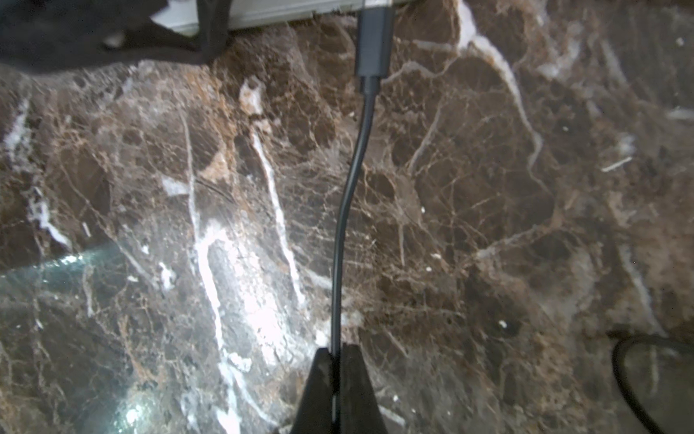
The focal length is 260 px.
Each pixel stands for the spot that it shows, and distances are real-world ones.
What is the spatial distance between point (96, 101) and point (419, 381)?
0.667 ft

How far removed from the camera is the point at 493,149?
0.388 ft

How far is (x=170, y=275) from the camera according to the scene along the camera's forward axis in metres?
0.127

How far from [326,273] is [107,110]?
0.135m

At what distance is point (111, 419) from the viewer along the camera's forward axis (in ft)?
0.431

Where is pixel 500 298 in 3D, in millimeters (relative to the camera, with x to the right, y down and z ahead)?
(68, 34, 120)

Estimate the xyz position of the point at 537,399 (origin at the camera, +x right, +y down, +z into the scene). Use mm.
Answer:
(84, 75, 120)

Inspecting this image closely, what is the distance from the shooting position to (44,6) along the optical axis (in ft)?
0.157

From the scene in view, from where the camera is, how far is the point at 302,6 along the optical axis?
0.357 ft

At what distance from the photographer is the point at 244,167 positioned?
0.406 ft

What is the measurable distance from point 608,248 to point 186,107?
20.1 centimetres

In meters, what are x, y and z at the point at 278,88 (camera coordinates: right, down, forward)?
(-0.033, -0.057, 0.122)

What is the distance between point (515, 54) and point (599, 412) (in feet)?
0.492

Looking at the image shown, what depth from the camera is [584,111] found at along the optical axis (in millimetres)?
116

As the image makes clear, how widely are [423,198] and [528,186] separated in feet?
0.148

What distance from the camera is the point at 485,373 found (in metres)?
0.121

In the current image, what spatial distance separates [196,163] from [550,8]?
173mm

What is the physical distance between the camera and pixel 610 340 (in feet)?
0.388
